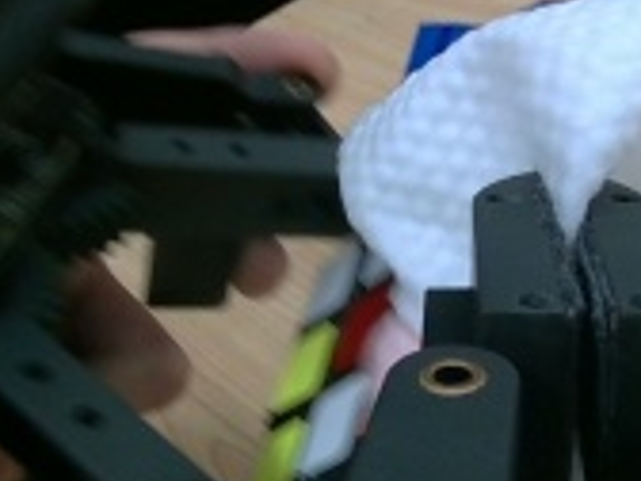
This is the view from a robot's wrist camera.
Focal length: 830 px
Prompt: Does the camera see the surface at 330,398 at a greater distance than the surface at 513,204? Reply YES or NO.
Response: YES

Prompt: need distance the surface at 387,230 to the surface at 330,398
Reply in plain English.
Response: Roughly 3.0 cm.

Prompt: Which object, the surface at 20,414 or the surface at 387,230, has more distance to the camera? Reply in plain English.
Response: the surface at 387,230

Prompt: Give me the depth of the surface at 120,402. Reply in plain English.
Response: Roughly 10.3 cm from the viewpoint.

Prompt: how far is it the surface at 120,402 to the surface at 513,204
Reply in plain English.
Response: About 5.6 cm apart.

